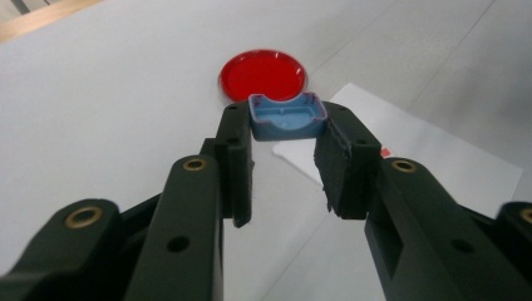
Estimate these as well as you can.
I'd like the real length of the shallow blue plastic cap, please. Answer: It comes to about 2.3 centimeters.
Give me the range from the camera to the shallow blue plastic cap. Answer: Its depth is about 8.5 centimeters.
